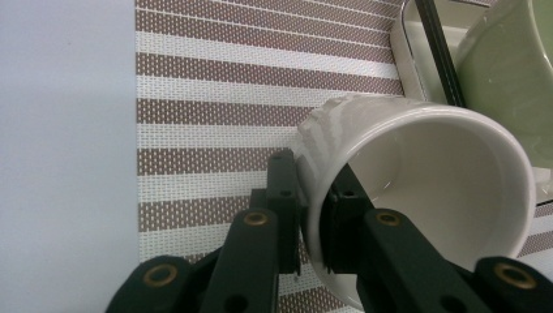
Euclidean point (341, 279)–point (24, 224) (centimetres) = 11.1
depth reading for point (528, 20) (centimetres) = 13.0
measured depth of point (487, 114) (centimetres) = 15.8
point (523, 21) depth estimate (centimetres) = 13.2
